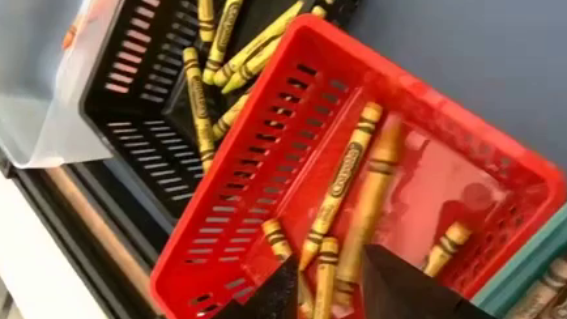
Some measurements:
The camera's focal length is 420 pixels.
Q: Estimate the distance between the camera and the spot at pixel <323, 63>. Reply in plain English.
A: Close to 7.2 in.
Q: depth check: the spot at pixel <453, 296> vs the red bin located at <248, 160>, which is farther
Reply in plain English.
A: The red bin located at <248, 160> lies farther out.
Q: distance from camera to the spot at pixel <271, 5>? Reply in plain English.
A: Around 9.5 in.
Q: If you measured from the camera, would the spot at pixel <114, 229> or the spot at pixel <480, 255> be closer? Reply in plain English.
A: The spot at pixel <480, 255>, by the look of it.
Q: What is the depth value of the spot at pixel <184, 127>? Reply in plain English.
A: 10.7 in.
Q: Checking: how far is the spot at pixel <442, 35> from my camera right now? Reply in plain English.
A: Approximately 7.6 in.
